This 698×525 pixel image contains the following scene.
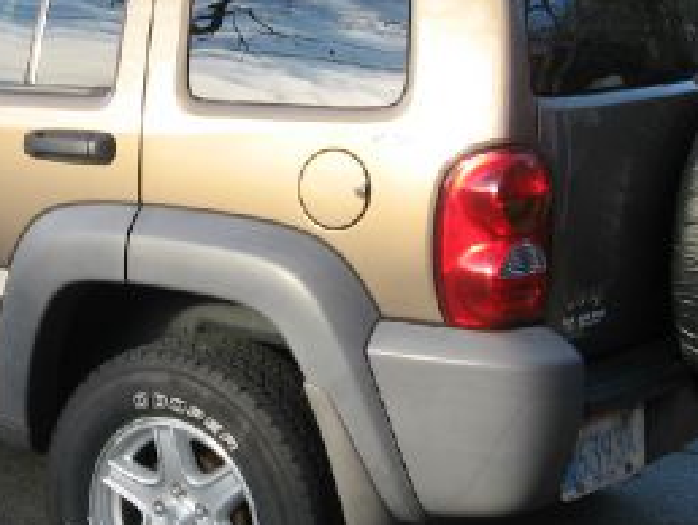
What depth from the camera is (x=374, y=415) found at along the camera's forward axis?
12.5ft

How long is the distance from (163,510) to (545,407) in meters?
0.95

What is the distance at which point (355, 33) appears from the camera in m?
3.89

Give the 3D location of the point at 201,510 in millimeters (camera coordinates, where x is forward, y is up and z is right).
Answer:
(4103, -548, -327)

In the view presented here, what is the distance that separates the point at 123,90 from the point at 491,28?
0.89 m

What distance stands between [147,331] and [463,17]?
1132 mm

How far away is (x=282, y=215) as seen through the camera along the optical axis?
12.8 feet

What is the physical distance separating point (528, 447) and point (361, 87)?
2.65 feet

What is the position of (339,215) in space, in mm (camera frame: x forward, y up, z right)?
(3821, 98, -20)

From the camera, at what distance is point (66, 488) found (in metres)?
4.23

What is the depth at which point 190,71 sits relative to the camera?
4067mm

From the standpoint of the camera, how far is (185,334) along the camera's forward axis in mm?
4193

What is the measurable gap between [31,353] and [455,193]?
1.16 metres

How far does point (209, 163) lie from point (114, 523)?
88 centimetres

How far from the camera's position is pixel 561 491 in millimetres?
3873

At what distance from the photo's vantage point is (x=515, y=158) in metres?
3.73

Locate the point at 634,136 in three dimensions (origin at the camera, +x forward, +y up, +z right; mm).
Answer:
(4066, 273, 611)

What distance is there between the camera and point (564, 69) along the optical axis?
392cm
